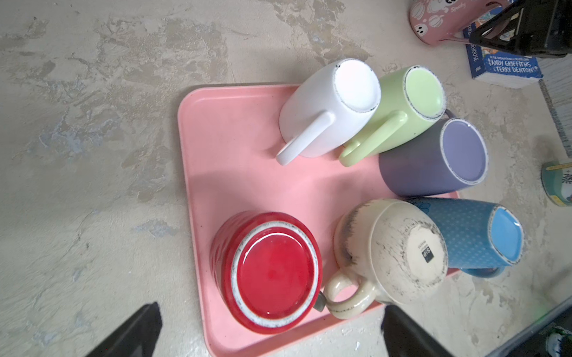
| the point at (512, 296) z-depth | 40.0 centimeters |
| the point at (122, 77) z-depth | 24.0 centimeters |
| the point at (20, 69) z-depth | 20.8 centimeters |
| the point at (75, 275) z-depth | 20.6 centimeters |
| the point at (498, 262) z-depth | 25.0 centimeters |
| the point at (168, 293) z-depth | 23.1 centimeters |
